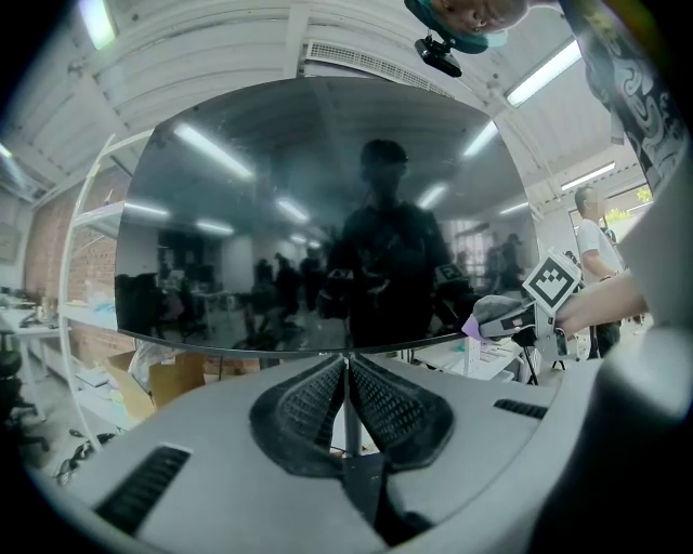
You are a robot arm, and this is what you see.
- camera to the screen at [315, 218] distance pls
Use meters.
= 0.254
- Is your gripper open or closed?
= Closed, or nearly so
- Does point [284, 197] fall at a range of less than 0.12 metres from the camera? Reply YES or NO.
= NO
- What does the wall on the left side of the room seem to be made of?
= It seems to be made of reddish-brown bricks.
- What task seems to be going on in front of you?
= Someone wearing a hand-held gripper seems to be wiping or handling a large black screen, though the exact task isn't clear.
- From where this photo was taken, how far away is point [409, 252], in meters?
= 0.268
